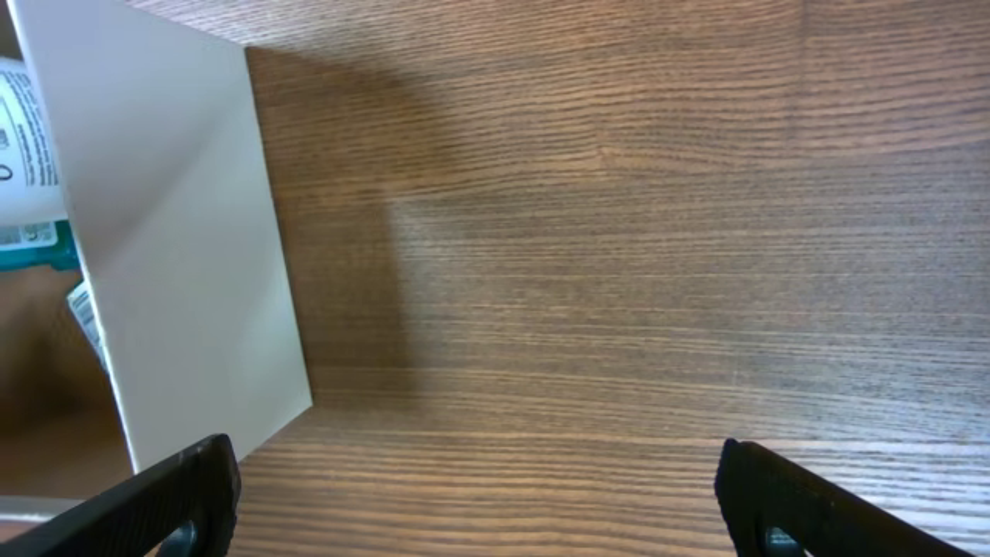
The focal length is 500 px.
how much to nudge the hand left or right for the white Pantene tube
A. 14.9 cm right
B. 14.9 cm left
B.
how far up or down should you move the gripper, in its own frame, to line up on the white Pantene tube?
A. 2.6 cm down
B. 2.6 cm up
B.
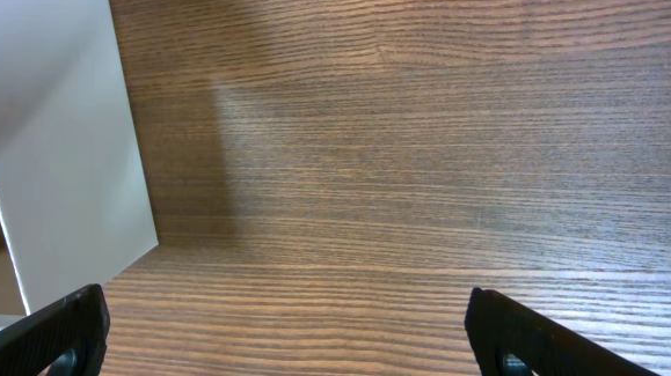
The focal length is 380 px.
how much to nudge the hand left or right for the box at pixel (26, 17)
A. 12.7 cm left
B. 12.7 cm right
A.
how far up or down should you move the gripper, in its own frame, to line up on the box?
A. 6.2 cm up
B. 6.2 cm down
A.
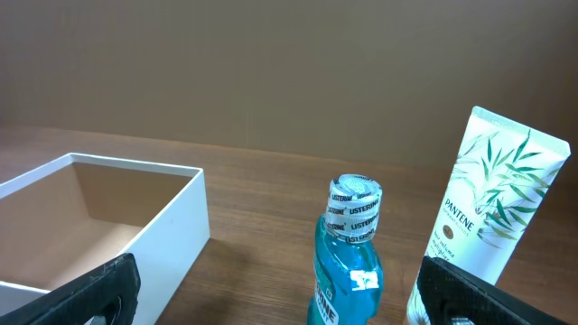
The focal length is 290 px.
how much to nudge the hand left or right for the box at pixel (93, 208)
A. 26.5 cm left
B. 26.5 cm right
A.
how far up or down should you move the gripper, in its own frame, to line up on the blue mouthwash bottle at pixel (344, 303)?
A. 8.1 cm up
B. 8.1 cm down
B.
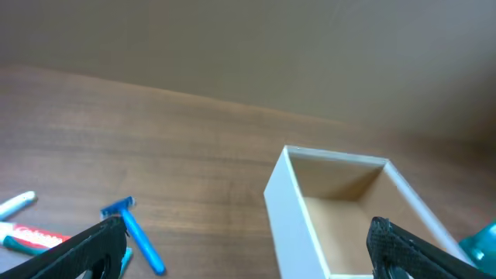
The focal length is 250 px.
how much to nudge the hand left or right for the Colgate toothpaste
A. 23.4 cm right
B. 23.4 cm left
B.
how far up or down should you move the gripper, in its own frame, to line up on the Colgate toothpaste?
A. 14.0 cm down
B. 14.0 cm up
A.
